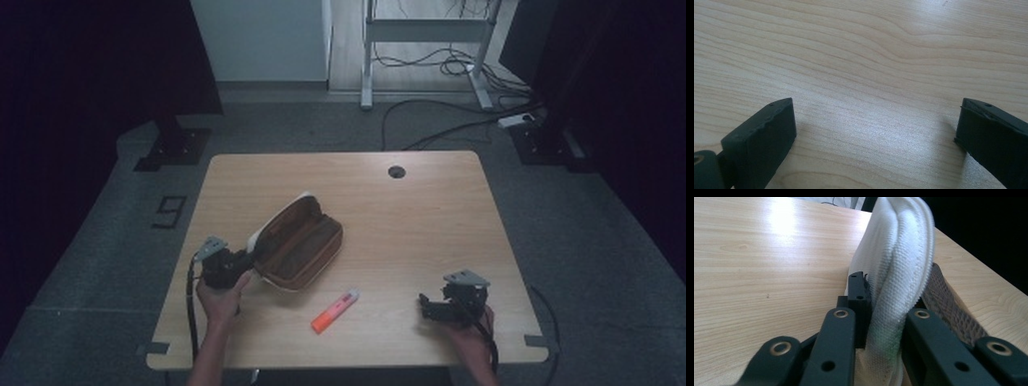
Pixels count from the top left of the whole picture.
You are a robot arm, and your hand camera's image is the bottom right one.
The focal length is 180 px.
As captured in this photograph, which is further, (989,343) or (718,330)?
(718,330)

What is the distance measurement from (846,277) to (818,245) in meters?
0.083

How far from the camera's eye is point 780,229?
0.937 ft

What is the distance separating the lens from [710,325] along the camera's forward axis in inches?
5.70

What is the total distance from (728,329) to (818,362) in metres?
0.139

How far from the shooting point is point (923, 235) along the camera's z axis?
0.290ft

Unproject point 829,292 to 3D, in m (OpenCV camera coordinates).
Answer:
(-0.039, 0.001, 0.224)

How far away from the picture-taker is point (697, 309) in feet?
0.495

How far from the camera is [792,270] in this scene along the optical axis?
8.94 inches

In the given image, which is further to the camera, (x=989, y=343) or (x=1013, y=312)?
(x=1013, y=312)

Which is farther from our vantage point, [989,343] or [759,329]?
[759,329]

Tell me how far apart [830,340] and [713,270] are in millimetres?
195

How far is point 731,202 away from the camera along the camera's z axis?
0.294 m

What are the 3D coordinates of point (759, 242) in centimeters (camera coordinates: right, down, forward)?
(-14.2, -6.8, 24.4)

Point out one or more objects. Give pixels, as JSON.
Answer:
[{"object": "white mesh fabric", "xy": [898, 262]}]

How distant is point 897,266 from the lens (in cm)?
8.4

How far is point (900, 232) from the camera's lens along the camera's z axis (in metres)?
0.087

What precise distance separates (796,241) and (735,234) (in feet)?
0.264
